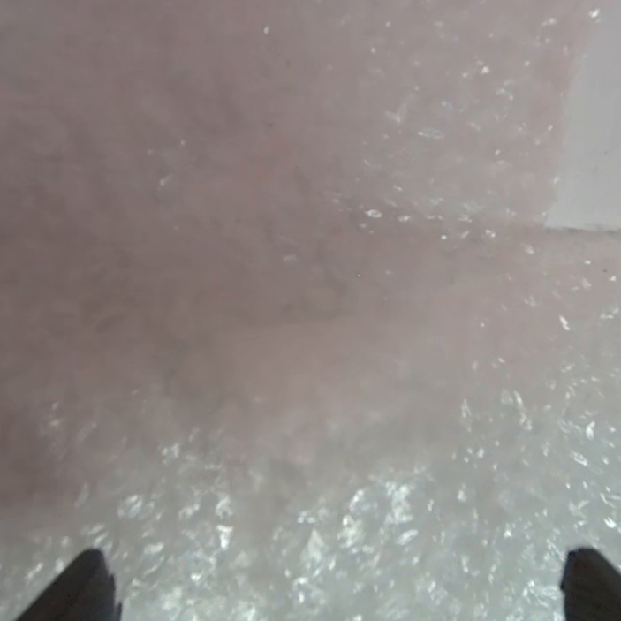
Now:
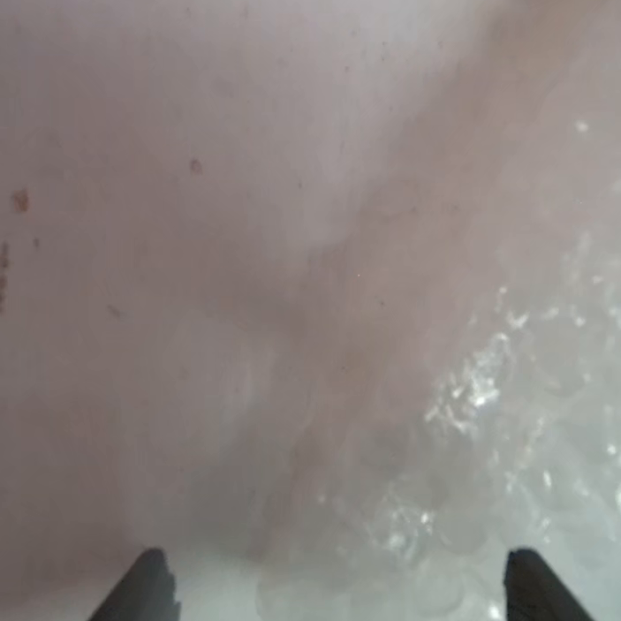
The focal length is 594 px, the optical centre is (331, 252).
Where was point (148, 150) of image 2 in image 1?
out of view
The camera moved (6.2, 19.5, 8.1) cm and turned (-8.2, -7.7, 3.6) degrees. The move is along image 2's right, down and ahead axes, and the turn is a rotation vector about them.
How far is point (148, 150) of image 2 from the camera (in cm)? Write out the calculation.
Same point in image 1: out of view, so can't triangulate
Estimated depth ≈ 8.8 cm
